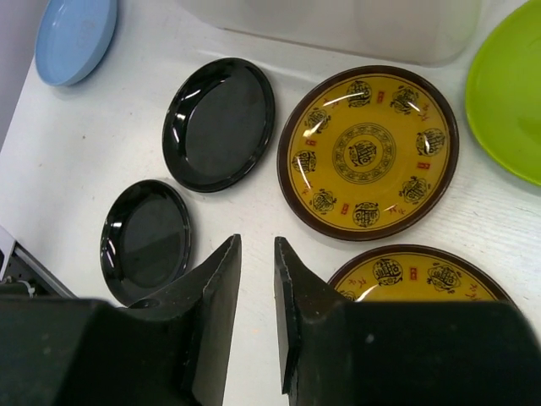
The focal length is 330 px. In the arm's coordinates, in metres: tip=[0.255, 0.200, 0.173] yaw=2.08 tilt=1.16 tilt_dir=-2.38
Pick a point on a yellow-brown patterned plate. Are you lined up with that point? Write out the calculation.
Yellow-brown patterned plate: pixel (368, 147)
Going straight down, the gripper lands at: (346, 259)
Offset right in the picture ≈ 0.021 m
Offset up in the picture ≈ 0.096 m
Picture right, in the arm's axes = (cos(yaw), sin(yaw)) = (cos(2.08), sin(2.08)) = (-0.487, 0.873)
Picture up, in the arm's axes = (-sin(yaw), cos(yaw)) = (-0.873, -0.487)
Move = offset right × picture right + offset up × picture up = 0.021 × (-0.487, 0.873) + 0.096 × (-0.873, -0.487) = (-0.094, -0.028) m
New position = tip + move = (0.255, 0.200) + (-0.094, -0.028) = (0.161, 0.172) m
Length of the move = √((-0.094)² + (-0.028)²) = 0.098 m
Lined up (within 0.02 m)? 0.098 ≥ 0.02, so no
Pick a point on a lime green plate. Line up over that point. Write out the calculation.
Lime green plate: pixel (504, 79)
Going straight down, the gripper lands at: (346, 259)
Offset right in the picture ≈ 0.122 m
Offset up in the picture ≈ 0.128 m
Picture right, in the arm's axes = (cos(yaw), sin(yaw)) = (cos(2.08), sin(2.08)) = (-0.487, 0.873)
Picture up, in the arm's axes = (-sin(yaw), cos(yaw)) = (-0.873, -0.487)
Move = offset right × picture right + offset up × picture up = 0.122 × (-0.487, 0.873) + 0.128 × (-0.873, -0.487) = (-0.171, 0.044) m
New position = tip + move = (0.255, 0.200) + (-0.171, 0.044) = (0.084, 0.244) m
Length of the move = √((-0.171)² + 0.044²) = 0.177 m
Lined up before the move (within 0.02 m)? 0.177 ≥ 0.02, so no
